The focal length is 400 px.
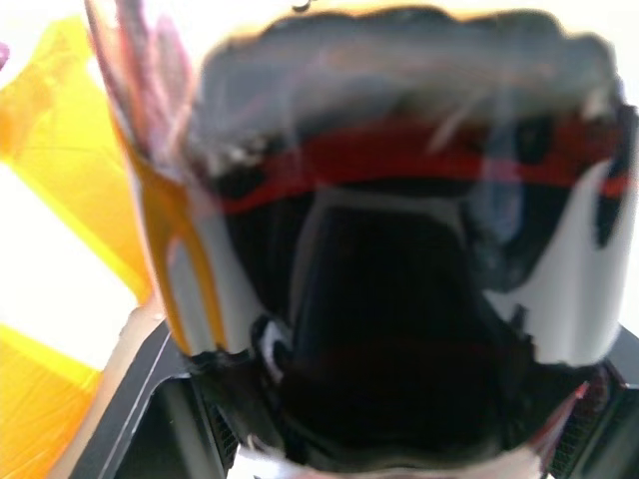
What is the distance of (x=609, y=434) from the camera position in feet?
0.198

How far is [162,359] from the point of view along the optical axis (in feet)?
0.197

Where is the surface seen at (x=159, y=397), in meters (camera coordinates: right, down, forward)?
(-0.024, 0.025, 0.061)

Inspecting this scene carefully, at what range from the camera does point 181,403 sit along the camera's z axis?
0.063 meters

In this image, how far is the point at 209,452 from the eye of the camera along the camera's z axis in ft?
0.235

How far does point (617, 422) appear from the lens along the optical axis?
58 mm

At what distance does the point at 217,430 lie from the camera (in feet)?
0.216

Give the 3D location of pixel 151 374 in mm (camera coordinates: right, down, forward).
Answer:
(-25, 21, 59)

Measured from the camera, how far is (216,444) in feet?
0.227

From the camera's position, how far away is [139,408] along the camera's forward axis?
6.1 cm

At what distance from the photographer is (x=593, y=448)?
0.063m
